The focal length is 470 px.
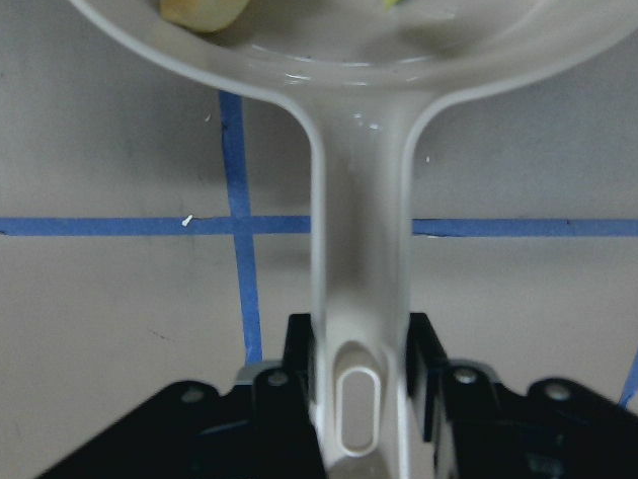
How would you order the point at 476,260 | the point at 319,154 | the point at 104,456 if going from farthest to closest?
the point at 476,260, the point at 319,154, the point at 104,456

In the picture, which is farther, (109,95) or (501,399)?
(109,95)

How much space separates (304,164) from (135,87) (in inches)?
3.39

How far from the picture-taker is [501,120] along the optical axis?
0.225 metres

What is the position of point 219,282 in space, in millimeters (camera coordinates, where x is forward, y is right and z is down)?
(254, -54, 23)

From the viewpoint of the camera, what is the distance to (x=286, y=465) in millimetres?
79

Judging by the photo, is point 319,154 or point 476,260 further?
point 476,260

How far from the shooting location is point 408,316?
5.76 inches

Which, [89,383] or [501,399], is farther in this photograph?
[89,383]

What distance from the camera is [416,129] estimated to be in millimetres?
147

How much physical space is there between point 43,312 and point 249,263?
0.119 m

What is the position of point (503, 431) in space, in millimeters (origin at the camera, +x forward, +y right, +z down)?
(86, 34, 35)

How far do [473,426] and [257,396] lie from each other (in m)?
0.044

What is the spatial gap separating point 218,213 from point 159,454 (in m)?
0.164

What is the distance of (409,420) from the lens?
0.149 m

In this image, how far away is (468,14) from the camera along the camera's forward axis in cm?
17.9

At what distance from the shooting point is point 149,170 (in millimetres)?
232

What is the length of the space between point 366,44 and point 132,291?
17.5 centimetres

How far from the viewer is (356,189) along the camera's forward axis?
0.510 ft

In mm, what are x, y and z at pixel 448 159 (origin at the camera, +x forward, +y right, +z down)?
(231, 64, -40)

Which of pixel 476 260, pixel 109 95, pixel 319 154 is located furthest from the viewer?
pixel 476 260

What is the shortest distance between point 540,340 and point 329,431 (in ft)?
0.548

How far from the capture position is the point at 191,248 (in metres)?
0.247
